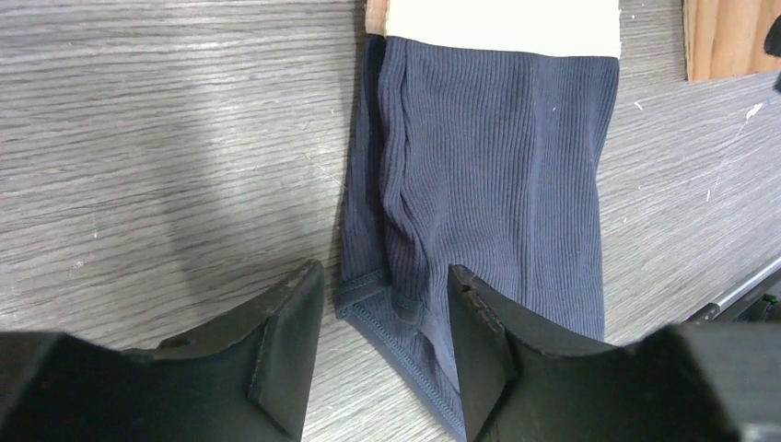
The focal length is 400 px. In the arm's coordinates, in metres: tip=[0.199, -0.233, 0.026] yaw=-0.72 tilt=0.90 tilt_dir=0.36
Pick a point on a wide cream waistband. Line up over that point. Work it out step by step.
Wide cream waistband: at (557, 28)
Spot straight below the gripper: (375, 267)
Error right in the picture ≈ 0.083 m
Error up in the picture ≈ 0.099 m
Picture right, in the arm's axes = (cos(yaw), sin(yaw)) = (cos(-0.72), sin(-0.72)) = (0.752, -0.659)
Picture up, in the arm's axes = (-sin(yaw), cos(yaw)) = (0.659, 0.752)
Move = error right × picture right + error up × picture up = 0.083 × (0.752, -0.659) + 0.099 × (0.659, 0.752) = (0.128, 0.020) m
New position = tip + move = (0.199, -0.233) + (0.128, 0.020) = (0.327, -0.213) m
Distance to move = √(0.128² + 0.020²) = 0.130 m
Lined up before moving (within 0.02 m)? 0.130 ≥ 0.02, so no
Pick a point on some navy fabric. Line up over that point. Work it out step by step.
Navy fabric: at (481, 124)
Spot straight below the gripper: (375, 267)
Error right in the picture ≈ 0.046 m
Error up in the picture ≈ 0.056 m
Picture right, in the arm's axes = (cos(yaw), sin(yaw)) = (cos(-0.72), sin(-0.72)) = (0.752, -0.659)
Picture up, in the arm's axes = (-sin(yaw), cos(yaw)) = (0.659, 0.752)
Move = error right × picture right + error up × picture up = 0.046 × (0.752, -0.659) + 0.056 × (0.659, 0.752) = (0.071, 0.012) m
New position = tip + move = (0.199, -0.233) + (0.071, 0.012) = (0.270, -0.221) m
Distance to move = √(0.071² + 0.012²) = 0.072 m
Lined up before moving (within 0.02 m)? 0.072 ≥ 0.02, so no
